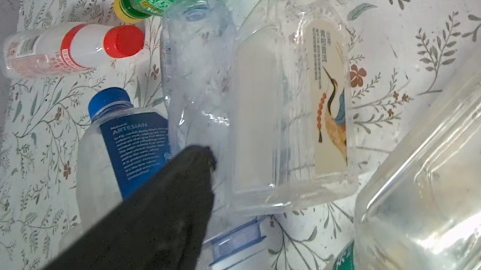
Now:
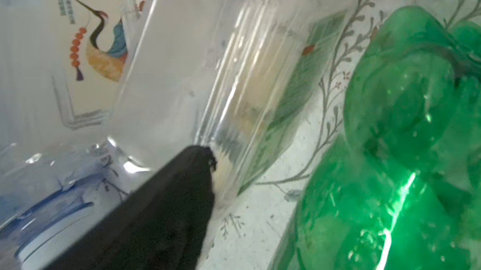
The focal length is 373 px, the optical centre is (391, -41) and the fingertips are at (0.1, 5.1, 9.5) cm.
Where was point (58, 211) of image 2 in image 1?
[246, 239]
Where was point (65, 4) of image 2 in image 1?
[317, 69]
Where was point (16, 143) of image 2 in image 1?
[273, 185]
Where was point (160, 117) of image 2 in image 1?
[426, 227]
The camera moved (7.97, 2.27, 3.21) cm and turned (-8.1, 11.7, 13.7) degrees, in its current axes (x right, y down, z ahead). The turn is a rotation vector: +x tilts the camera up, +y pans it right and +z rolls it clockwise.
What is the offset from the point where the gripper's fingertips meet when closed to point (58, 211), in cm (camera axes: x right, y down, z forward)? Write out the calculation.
Match in image 1: (246, 239)
Lens distortion: small
Without the rotation = (246, 239) rotated by (8.1, -11.7, -13.7) degrees = (237, 216)
Disparity in x = 237 - 58 = 179 px
Pixels from centre = 237 - 391 = -154 px
Depth = (focal length * move right - pixels from centre * move ahead) / disparity = (373 * 7.97 - (-154) * 3.21) / 179 = (2972.81 - (-494.34)) / 179 = 3467.15 / 179 = 19.4 cm
Right of the camera ≈ -17.4 cm
Down from the camera ≈ 12.3 cm
Offset = (right, down, depth) - fingertips = (-17.4, 12.3, 19.4) - (0.1, 5.1, 9.5) = (-17.5, 7.2, 9.9) cm
Between the fingers? no
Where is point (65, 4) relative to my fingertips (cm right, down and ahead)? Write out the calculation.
Match in image 1: (317, 69)
Lens distortion: small
Without the rotation = (317, 69) rotated by (8.1, -11.7, -13.7) degrees = (261, 42)
Disparity in x = 261 - 65 = 196 px
Pixels from centre = 261 - 391 = -130 px
Depth = (focal length * move right - pixels from centre * move ahead) / disparity = (373 * 7.97 - (-130) * 3.21) / 196 = (2972.81 - (-417.3)) / 196 = 3390.11 / 196 = 17.3 cm
Right of the camera ≈ -15.2 cm
Down from the camera ≈ 1.9 cm
Offset = (right, down, depth) - fingertips = (-15.2, 1.9, 17.3) - (0.1, 5.1, 9.5) = (-15.3, -3.2, 7.8) cm
Between the fingers? no
